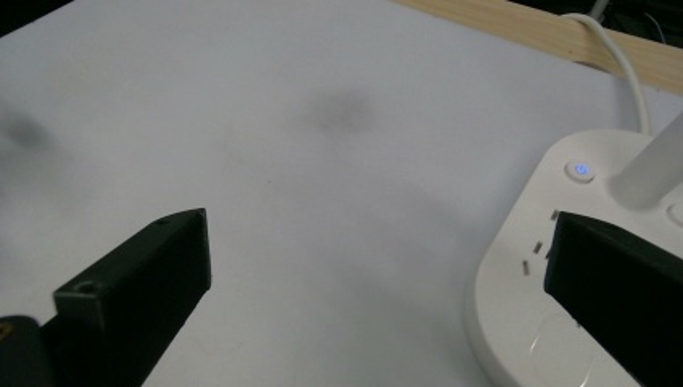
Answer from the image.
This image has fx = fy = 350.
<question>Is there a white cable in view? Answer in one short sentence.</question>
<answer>Yes, a white cable is in view at the upper right.</answer>
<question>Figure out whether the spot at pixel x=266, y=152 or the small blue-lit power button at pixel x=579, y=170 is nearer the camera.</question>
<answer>The small blue-lit power button at pixel x=579, y=170</answer>
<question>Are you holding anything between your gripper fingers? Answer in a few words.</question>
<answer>No, nothing is held.</answer>
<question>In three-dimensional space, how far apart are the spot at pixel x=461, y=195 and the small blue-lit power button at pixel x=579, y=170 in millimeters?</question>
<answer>70 mm</answer>
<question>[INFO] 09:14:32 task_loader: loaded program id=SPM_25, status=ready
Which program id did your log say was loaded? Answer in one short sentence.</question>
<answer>The loaded program id was SPM_25.</answer>
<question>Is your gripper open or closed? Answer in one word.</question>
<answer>Open</answer>
